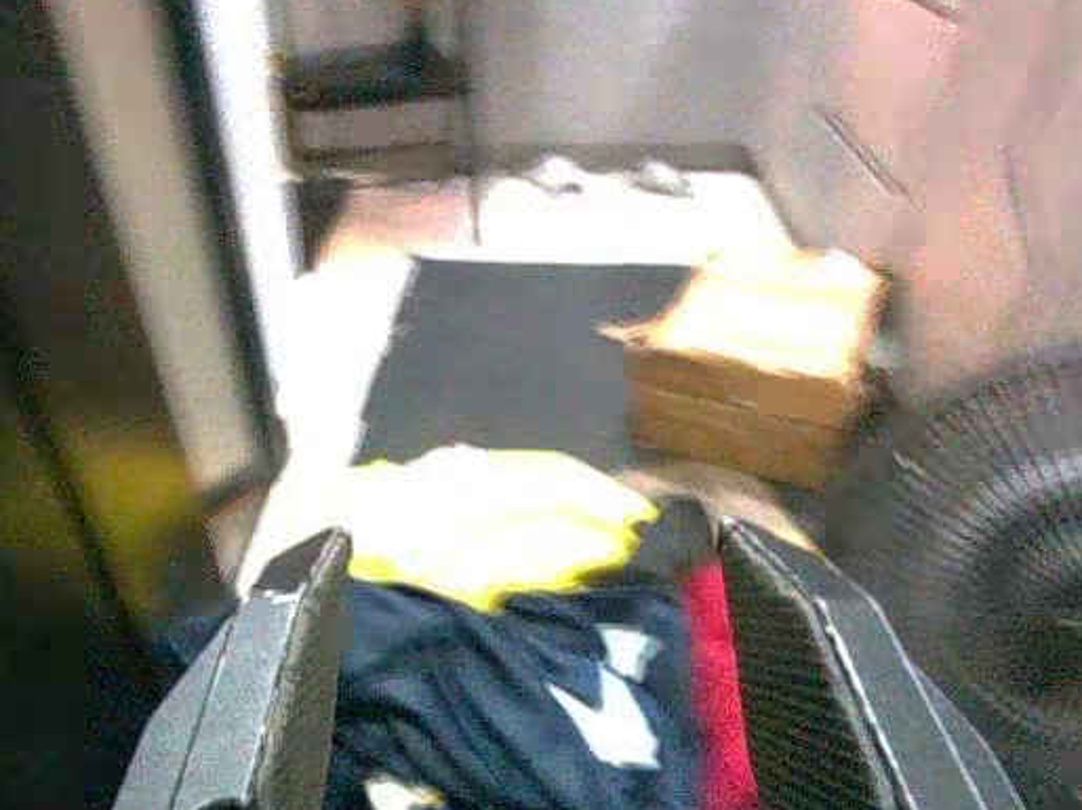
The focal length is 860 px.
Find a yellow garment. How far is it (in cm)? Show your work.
Pixel: (474, 527)
Opposite edges: (346, 522), (637, 537)
Size in the image = √((637 − 346)² + (537 − 522)²) = 291 px
Physical size ≈ 16.3 cm
Depth = focal length × physical size ÷ size in the image = 860 × 16.3 ÷ 291 = 48.2 cm
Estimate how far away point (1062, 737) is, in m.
0.561
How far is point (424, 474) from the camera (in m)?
0.517
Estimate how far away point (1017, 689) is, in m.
0.554
